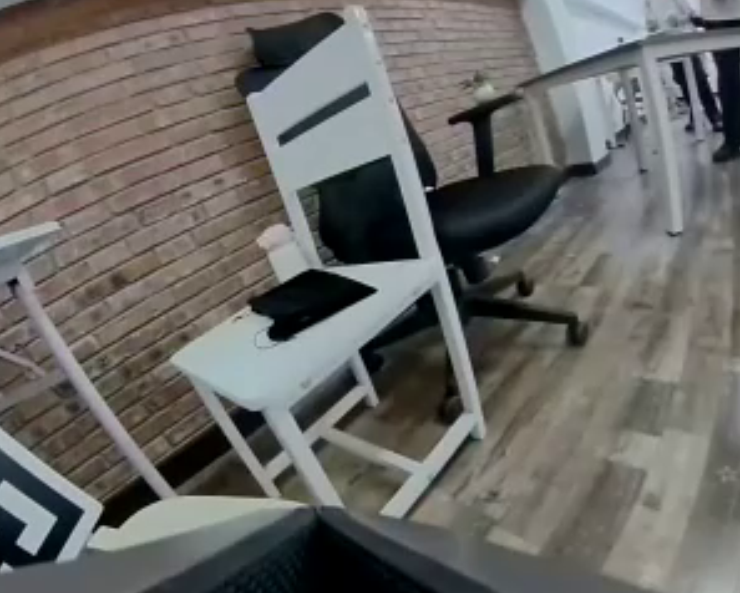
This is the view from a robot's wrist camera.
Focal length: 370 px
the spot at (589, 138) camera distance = 248.2 centimeters
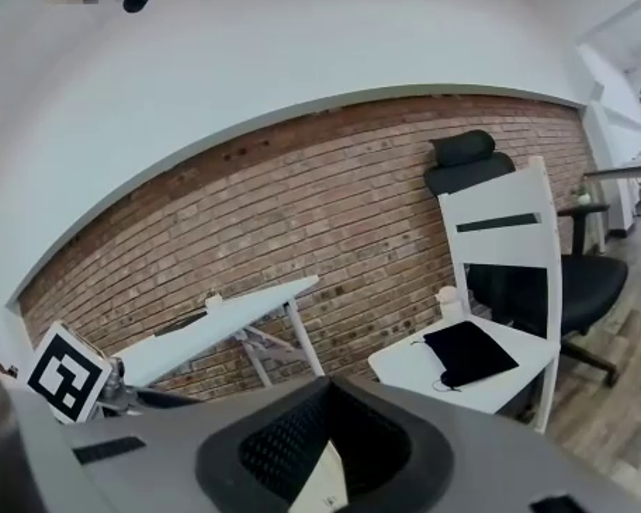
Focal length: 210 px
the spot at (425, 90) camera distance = 86.7 centimeters
